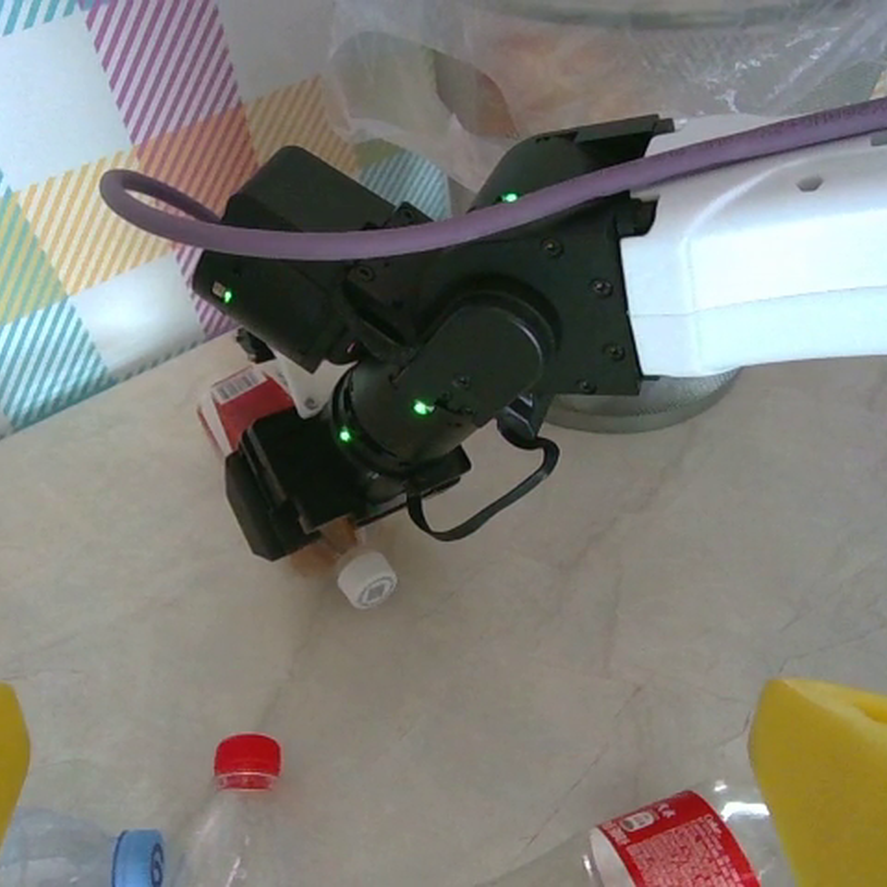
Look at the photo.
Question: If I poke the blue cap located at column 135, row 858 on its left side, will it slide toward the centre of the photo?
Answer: yes

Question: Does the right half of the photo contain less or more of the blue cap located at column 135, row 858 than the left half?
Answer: less

